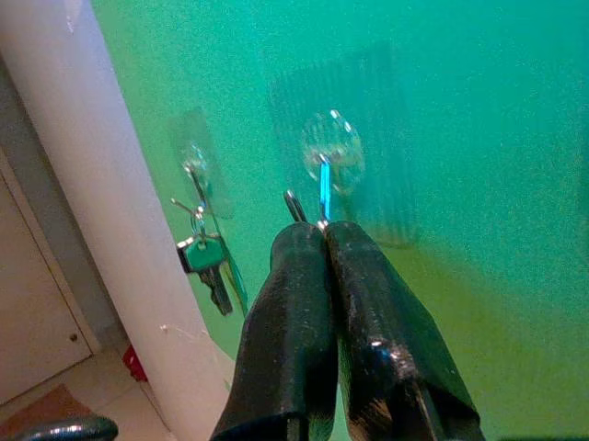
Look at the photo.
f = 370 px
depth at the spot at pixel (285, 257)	0.079 m
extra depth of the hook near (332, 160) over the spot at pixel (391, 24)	0.031 m
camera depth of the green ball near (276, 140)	not visible
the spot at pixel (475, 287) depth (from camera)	0.094 m
